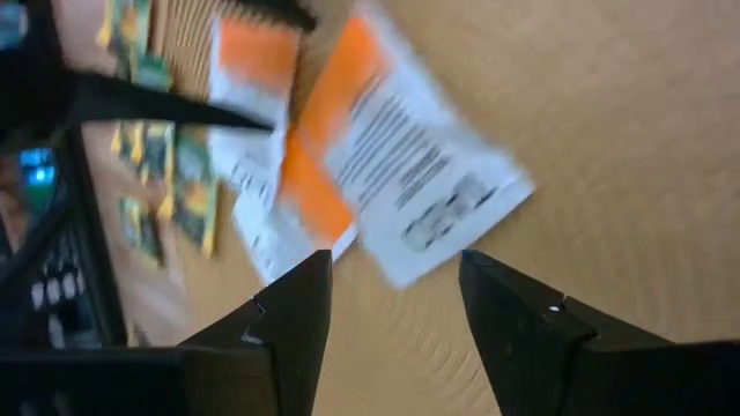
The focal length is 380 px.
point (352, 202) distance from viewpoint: 147 millimeters.
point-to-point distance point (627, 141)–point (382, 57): 75 millimeters.
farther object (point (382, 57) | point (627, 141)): Point (382, 57).
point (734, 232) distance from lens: 78 millimeters.
